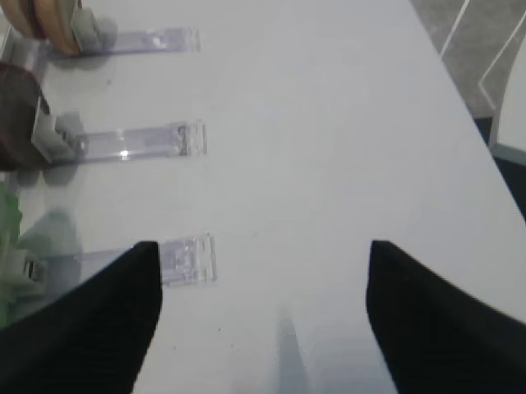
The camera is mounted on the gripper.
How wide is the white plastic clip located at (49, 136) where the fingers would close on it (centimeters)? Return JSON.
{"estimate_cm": 2.9}

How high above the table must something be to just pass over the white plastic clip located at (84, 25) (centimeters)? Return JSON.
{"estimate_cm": 4.3}

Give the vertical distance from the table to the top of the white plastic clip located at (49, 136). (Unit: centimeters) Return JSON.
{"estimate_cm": 4.4}

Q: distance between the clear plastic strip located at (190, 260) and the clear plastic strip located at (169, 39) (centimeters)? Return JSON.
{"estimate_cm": 27.4}

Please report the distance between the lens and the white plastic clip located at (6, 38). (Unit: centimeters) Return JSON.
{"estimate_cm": 42.5}

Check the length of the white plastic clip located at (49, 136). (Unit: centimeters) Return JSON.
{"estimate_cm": 4.6}

